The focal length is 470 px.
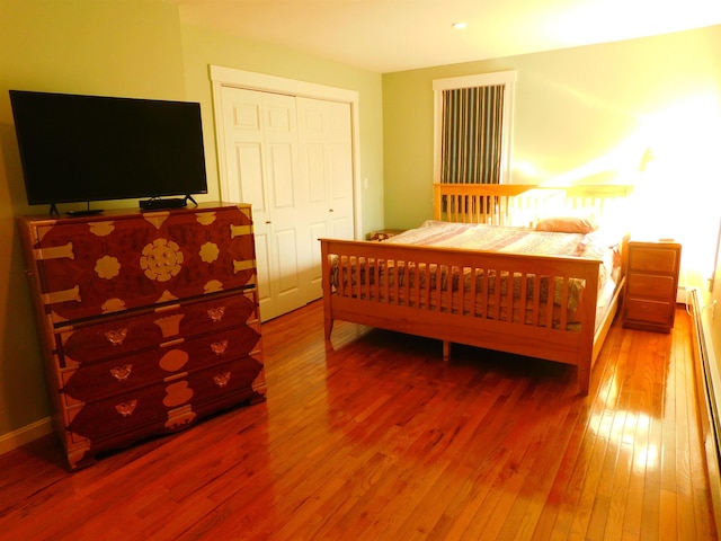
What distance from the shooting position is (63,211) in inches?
98.4

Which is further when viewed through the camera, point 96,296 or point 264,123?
point 264,123

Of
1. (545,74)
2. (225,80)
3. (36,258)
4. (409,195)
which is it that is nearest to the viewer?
(36,258)

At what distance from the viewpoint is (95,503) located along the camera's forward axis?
2012 mm

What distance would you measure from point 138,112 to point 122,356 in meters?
1.23

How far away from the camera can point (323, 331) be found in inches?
156

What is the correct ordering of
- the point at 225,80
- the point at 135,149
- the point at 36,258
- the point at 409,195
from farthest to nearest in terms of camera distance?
the point at 409,195, the point at 225,80, the point at 135,149, the point at 36,258

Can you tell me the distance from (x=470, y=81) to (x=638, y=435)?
3.75 metres

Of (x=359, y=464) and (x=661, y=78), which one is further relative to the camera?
(x=661, y=78)

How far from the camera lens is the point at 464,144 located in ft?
16.7

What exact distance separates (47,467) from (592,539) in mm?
2419

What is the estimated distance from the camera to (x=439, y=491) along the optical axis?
6.60ft

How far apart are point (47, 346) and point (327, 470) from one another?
143 centimetres

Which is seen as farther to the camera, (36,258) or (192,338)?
(192,338)

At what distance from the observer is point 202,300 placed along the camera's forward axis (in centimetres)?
253

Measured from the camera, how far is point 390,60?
4734 mm

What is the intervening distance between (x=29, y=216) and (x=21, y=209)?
4.2 inches

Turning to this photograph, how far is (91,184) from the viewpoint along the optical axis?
2307 mm

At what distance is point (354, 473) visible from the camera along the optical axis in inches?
84.4

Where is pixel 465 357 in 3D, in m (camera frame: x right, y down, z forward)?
(0.75, 0.62, 3.36)

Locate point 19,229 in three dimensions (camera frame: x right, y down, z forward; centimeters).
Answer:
(-169, -20, 233)

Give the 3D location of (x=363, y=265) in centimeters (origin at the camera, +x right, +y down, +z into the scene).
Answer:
(2, -4, 352)

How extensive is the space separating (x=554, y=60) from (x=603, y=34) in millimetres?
566
